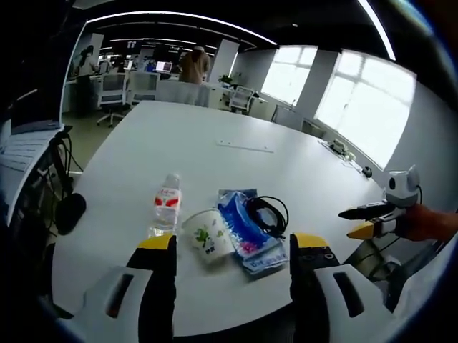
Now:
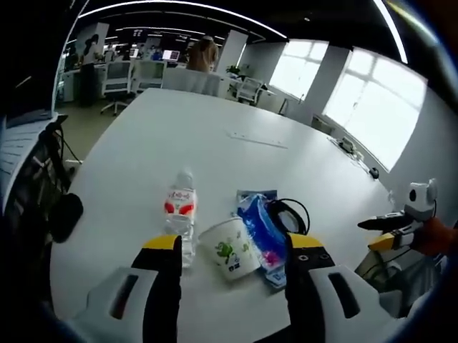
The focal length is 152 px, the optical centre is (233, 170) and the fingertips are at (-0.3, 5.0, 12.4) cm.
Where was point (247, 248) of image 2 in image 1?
[221, 234]
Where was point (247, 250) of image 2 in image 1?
[222, 236]
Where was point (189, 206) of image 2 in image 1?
[174, 200]
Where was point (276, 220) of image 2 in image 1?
[254, 215]
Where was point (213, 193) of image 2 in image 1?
[198, 192]
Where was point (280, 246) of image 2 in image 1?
[256, 236]
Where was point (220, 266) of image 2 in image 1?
[199, 250]
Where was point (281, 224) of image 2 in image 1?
[260, 218]
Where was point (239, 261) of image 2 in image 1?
[214, 244]
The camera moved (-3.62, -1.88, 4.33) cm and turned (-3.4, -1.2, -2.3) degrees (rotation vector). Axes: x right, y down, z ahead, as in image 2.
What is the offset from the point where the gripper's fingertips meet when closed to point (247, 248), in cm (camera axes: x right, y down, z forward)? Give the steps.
Match in image 1: (221, 234)
Lens distortion: too large to triangulate
Depth by eye ~ 18.3 cm
Right of the camera ~ 1.8 cm
Down from the camera ~ 10.4 cm
From the fingertips = (right, down, depth) - fingertips = (1.8, 10.4, 18.3) - (-0.3, 5.0, 12.4) = (2.1, 5.4, 5.9) cm
Between the fingers? no
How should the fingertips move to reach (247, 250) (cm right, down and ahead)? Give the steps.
Match in image 1: (222, 236)
Lens distortion: too large to triangulate
Depth by eye ~ 18.1 cm
Right of the camera ~ 1.9 cm
Down from the camera ~ 10.7 cm
From the fingertips = (right, down, depth) - fingertips = (1.9, 10.7, 18.1) - (-0.3, 5.0, 12.4) = (2.2, 5.7, 5.7) cm
Between the fingers? no
